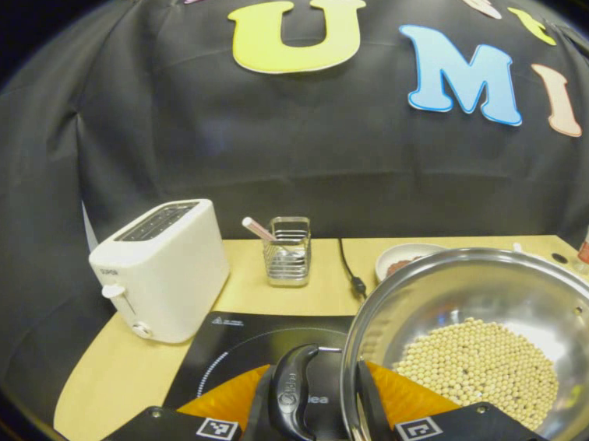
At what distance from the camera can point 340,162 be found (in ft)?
1.884

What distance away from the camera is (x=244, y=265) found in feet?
1.768

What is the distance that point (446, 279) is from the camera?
203mm

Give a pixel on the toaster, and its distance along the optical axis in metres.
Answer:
(160, 269), 0.273 metres

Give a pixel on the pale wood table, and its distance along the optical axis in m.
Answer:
(133, 362), 0.262 m

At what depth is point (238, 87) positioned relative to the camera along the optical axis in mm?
502

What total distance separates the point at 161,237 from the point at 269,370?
24.6cm

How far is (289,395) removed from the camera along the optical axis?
92 millimetres

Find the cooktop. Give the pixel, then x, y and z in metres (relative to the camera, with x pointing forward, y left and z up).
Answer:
(259, 342), at (0.264, 0.046, -0.165)

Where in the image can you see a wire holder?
(287, 250)

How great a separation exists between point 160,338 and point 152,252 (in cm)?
15.8

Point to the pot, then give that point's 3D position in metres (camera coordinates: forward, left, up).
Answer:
[483,330], at (0.173, -0.188, -0.123)

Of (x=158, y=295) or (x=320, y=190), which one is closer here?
(x=158, y=295)

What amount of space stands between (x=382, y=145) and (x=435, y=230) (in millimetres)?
310

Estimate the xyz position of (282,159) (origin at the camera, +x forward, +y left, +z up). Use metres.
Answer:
(0.576, 0.031, 0.166)

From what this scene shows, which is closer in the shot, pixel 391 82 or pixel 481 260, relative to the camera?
pixel 481 260

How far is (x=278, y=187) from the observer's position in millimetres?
608

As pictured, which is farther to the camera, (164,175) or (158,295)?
(164,175)

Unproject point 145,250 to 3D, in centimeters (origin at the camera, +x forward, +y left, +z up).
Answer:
(26.6, 18.5, -3.6)

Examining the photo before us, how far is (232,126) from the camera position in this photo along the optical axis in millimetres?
544

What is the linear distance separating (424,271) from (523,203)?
699mm

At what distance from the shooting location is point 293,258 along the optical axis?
44.8cm
